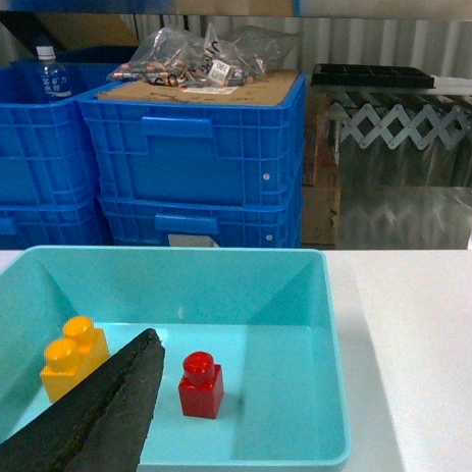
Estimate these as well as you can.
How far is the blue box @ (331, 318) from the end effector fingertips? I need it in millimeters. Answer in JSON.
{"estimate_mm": 241}

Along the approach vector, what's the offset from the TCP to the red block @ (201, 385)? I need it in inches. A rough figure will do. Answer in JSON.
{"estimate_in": 6}

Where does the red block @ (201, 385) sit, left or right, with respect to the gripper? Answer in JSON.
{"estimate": "left"}

